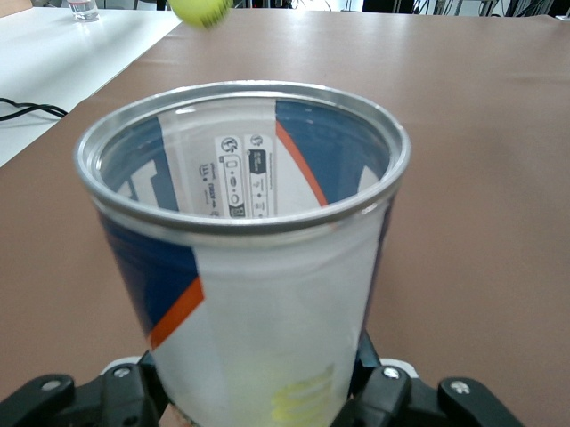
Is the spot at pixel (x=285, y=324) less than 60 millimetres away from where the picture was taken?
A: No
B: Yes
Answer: A
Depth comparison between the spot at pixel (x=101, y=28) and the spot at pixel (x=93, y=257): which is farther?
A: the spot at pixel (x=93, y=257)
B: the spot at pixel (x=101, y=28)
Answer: B
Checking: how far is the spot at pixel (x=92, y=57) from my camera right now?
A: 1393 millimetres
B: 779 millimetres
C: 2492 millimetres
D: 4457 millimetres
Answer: B
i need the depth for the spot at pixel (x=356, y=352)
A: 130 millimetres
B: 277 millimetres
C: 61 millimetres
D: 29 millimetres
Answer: A
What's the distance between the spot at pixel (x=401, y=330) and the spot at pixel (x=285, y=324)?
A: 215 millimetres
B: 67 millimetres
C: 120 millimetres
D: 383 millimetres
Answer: A
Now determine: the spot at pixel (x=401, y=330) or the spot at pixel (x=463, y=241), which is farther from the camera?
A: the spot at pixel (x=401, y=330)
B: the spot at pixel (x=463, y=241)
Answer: B
